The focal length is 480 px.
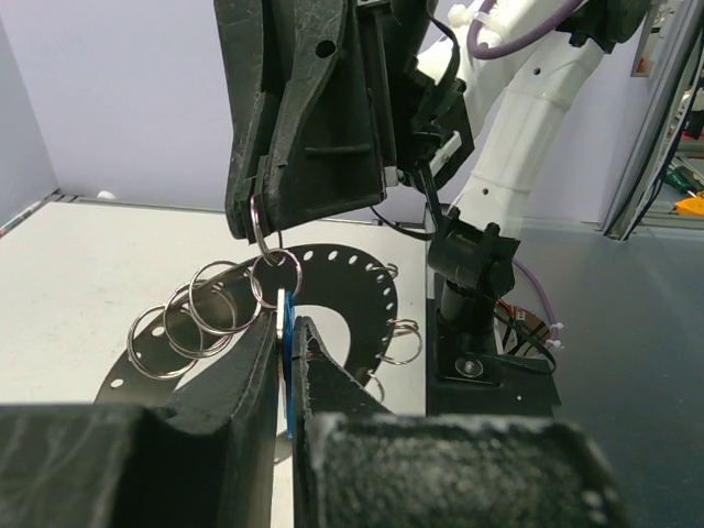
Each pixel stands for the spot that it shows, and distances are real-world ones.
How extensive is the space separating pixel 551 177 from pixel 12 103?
93.8 cm

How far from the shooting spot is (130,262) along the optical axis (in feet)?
2.302

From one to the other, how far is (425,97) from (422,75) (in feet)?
0.042

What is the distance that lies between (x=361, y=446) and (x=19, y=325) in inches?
27.68

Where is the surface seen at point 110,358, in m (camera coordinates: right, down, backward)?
(-0.287, 0.112, -0.538)

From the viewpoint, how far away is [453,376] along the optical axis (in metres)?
0.534

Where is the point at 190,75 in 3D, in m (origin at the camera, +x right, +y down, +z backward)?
(-0.270, -0.315, -0.773)

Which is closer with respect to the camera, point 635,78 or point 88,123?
point 635,78

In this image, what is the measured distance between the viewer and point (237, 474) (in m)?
0.060

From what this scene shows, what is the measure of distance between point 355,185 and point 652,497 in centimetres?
42.3

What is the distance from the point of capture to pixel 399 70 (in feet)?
0.915

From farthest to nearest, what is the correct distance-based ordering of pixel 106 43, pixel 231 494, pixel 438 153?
pixel 106 43, pixel 438 153, pixel 231 494

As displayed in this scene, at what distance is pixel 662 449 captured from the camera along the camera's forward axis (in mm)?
477

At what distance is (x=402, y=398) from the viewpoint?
0.512m

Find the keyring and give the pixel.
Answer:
(299, 276)

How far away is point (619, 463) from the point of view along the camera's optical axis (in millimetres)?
462

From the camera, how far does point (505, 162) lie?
493 millimetres

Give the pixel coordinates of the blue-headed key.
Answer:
[285,363]

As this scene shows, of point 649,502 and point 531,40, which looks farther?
point 649,502
